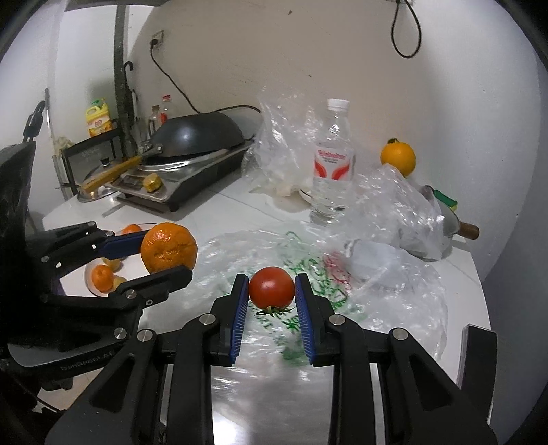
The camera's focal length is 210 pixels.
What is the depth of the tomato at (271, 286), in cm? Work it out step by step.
Actual span ≈ 2.4 cm
Endpoints: (270, 266), (272, 307)
Span in pixels = sqrt((272 - 270)^2 + (307 - 266)^2) = 41 px
Depth = focal length * actual span / span in pixels = 210 * 2.4 / 41 = 12.3 cm
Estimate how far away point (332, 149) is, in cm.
27.4
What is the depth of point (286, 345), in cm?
20.1
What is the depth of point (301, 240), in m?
0.29
